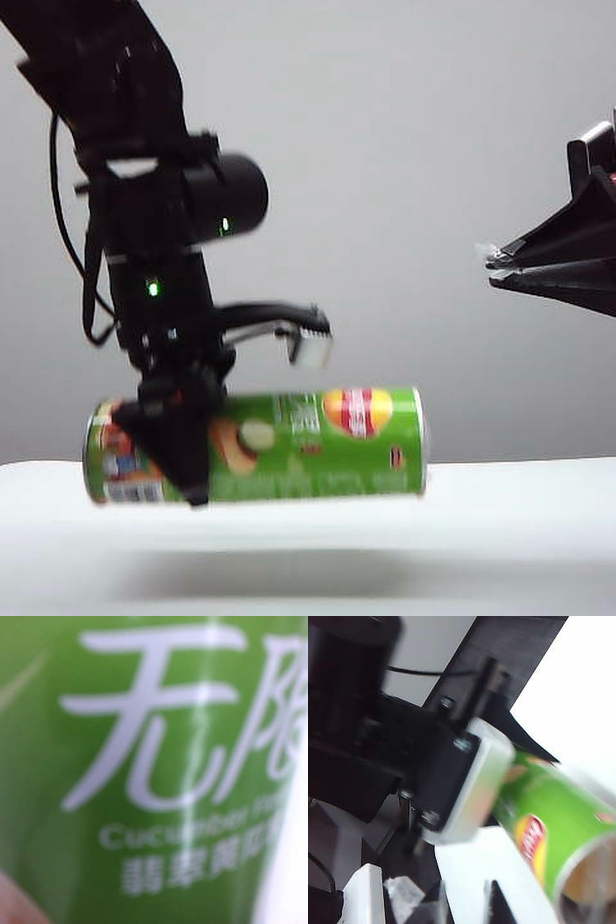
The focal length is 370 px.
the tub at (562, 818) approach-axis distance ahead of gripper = 3.9 in
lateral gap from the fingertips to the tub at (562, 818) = 1.7 in right
